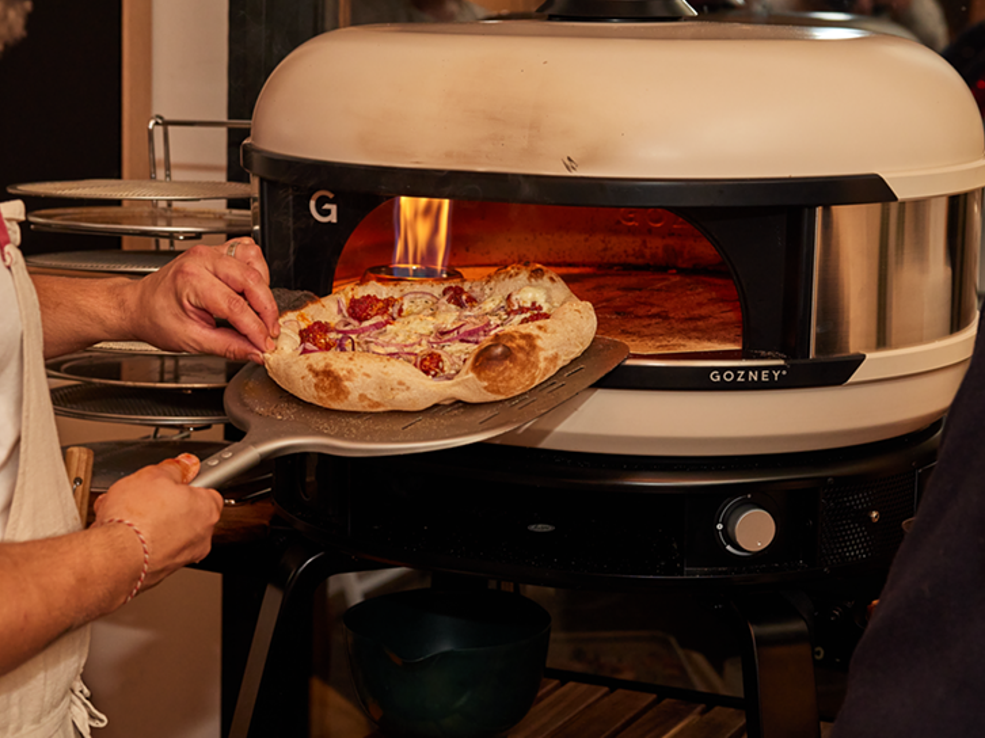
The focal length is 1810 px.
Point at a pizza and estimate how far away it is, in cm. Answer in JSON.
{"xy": [430, 341], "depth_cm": 169.2}
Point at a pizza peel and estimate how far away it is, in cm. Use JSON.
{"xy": [384, 428], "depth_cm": 149.4}
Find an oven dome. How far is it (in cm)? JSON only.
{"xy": [630, 102], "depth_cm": 155.3}
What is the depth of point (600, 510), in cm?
168.7
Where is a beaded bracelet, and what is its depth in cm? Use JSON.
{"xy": [145, 555], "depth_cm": 133.4}
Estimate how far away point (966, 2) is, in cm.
208.8
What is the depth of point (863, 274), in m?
1.599
